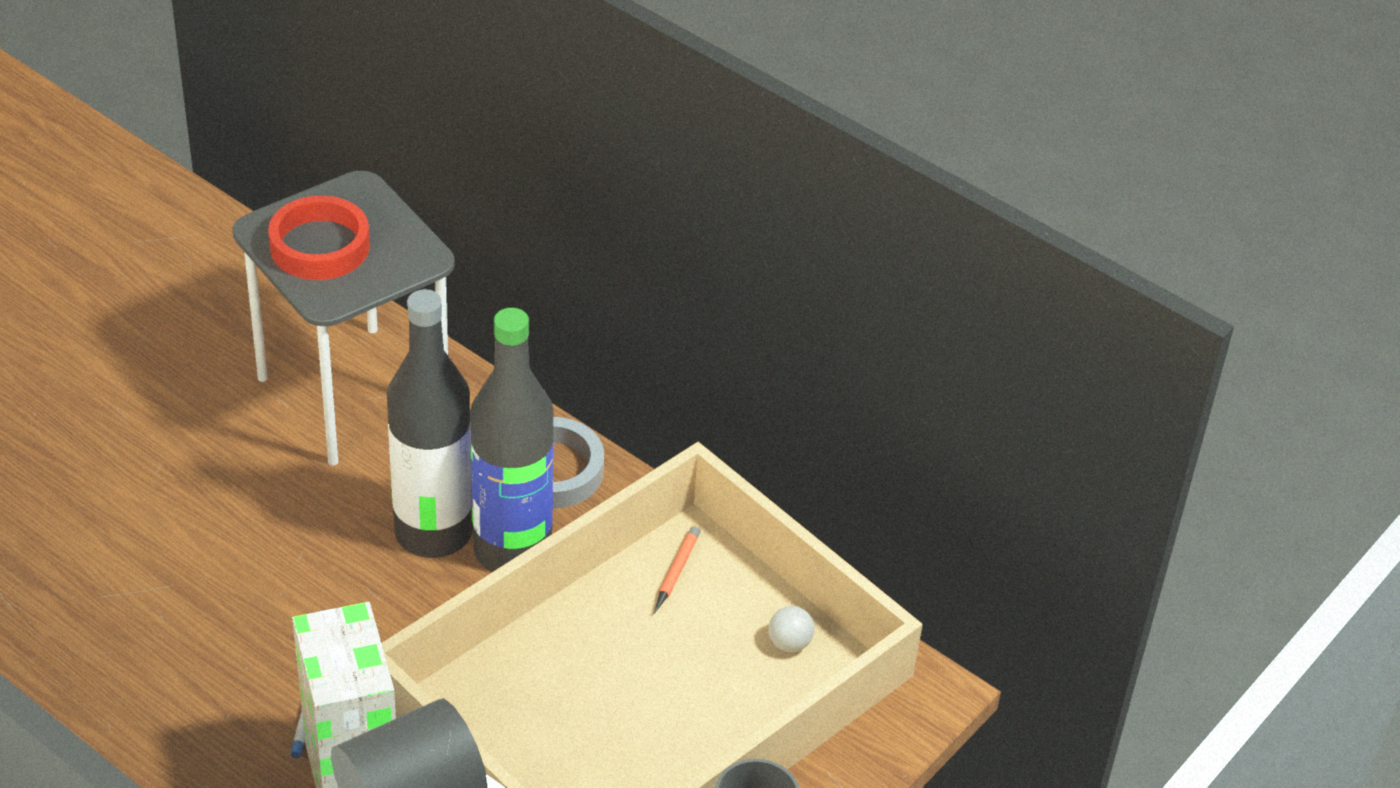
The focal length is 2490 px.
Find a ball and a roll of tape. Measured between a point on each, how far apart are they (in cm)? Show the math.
Ball: at (791, 629), depth ≈ 229.9 cm
Roll of tape: at (321, 262), depth ≈ 234.4 cm
Offset across the image ≈ 55.6 cm
Depth offset = 234.4 − 229.9 = 4.5 cm
Total distance = √(offset across the image² + depth offset²) = √(55.6² + 4.5²) = 55.8 cm
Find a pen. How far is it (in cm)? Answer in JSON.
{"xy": [677, 566], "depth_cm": 238.2}
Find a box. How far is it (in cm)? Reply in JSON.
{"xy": [340, 681], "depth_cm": 206.0}
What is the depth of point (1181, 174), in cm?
403.7
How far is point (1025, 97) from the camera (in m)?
4.159
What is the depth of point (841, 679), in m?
2.217
